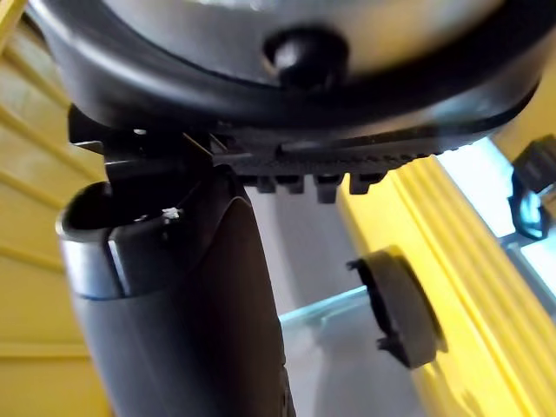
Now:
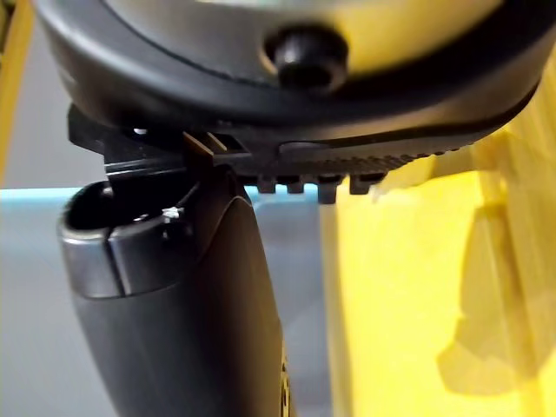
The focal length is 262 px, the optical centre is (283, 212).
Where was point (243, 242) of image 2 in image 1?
on the gripper
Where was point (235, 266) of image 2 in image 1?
on the gripper
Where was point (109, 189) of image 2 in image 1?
on the gripper
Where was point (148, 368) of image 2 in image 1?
on the gripper
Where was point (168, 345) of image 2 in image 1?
on the gripper
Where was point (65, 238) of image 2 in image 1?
on the gripper
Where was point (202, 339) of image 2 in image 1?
on the gripper
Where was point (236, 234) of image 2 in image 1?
on the gripper
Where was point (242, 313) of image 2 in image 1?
on the gripper
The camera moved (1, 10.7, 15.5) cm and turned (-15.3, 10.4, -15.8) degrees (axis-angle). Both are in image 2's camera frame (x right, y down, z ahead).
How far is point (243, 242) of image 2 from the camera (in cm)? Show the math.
Match in image 1: it moves with the camera, so can't triangulate
Estimated depth ≈ 7.1 cm
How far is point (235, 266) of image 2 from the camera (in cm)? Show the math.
Match in image 1: it moves with the camera, so can't triangulate
Estimated depth ≈ 6.6 cm
